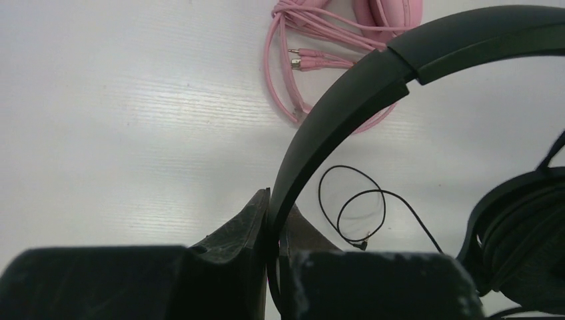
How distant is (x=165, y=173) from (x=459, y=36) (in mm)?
353

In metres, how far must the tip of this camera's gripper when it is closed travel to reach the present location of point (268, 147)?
0.23

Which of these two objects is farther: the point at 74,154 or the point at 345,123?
the point at 74,154

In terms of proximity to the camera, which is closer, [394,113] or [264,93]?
[264,93]

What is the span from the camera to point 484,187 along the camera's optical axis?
0.45 m

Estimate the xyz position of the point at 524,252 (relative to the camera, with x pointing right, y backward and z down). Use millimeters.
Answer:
(99, -119, 37)

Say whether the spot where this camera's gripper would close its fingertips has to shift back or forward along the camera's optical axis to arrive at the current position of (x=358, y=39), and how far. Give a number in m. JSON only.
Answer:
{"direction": "forward", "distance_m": 0.169}

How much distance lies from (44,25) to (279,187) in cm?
38.7

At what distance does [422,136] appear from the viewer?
419 millimetres

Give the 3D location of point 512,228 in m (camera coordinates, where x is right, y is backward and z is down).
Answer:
(0.097, -0.122, 0.028)

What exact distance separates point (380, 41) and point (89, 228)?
16.12 inches

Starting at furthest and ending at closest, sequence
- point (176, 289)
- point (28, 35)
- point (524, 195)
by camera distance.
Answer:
point (28, 35)
point (524, 195)
point (176, 289)

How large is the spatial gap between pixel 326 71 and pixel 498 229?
30.2 cm

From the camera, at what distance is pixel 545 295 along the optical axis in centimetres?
12.2

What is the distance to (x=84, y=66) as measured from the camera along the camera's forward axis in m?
0.33

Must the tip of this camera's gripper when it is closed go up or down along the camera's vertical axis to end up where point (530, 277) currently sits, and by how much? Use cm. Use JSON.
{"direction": "down", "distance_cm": 3.2}

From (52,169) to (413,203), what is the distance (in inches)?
18.68

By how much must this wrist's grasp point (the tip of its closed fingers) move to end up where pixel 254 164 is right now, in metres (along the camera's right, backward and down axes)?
(-0.037, -0.229, -0.015)

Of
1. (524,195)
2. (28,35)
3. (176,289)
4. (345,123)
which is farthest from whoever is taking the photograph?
(28,35)

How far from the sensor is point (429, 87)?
1.356 feet

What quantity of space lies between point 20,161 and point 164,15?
23.8 cm

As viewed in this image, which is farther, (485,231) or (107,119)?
(107,119)

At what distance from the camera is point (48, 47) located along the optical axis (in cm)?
32.3

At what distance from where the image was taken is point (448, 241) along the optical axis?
44.5 cm

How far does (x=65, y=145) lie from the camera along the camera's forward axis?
0.34 m

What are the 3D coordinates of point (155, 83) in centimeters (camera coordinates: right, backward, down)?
(-15.8, -34.7, -9.7)

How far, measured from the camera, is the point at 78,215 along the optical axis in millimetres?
346
